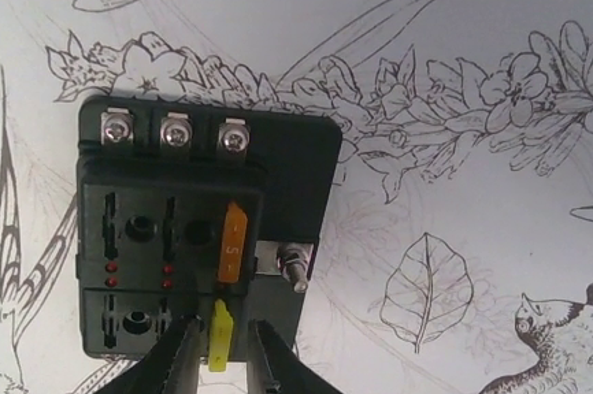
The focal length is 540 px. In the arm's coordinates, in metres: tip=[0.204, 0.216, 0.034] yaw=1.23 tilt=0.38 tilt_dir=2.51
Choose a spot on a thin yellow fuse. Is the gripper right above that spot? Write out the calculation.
Thin yellow fuse: at (221, 322)
Going straight down, the gripper lands at: (209, 329)
Gap right in the image ~ 0.004 m
Gap up in the image ~ 0.001 m
Image right, in the arm's axes = (cos(yaw), sin(yaw)) = (cos(1.23), sin(1.23)) = (0.334, 0.942)
Image up, in the arm's axes = (-sin(yaw), cos(yaw)) = (-0.942, 0.334)
Move = gap right * image right + gap up * image up = 0.004 * (0.334, 0.942) + 0.001 * (-0.942, 0.334) = (0.000, 0.004) m
Goal = tip + move = (0.204, 0.216) + (0.000, 0.004) = (0.204, 0.220) m
Distance to move = sqrt(0.000**2 + 0.004**2) = 0.004 m
Lined up (within 0.02 m)? 0.004 < 0.02, so yes
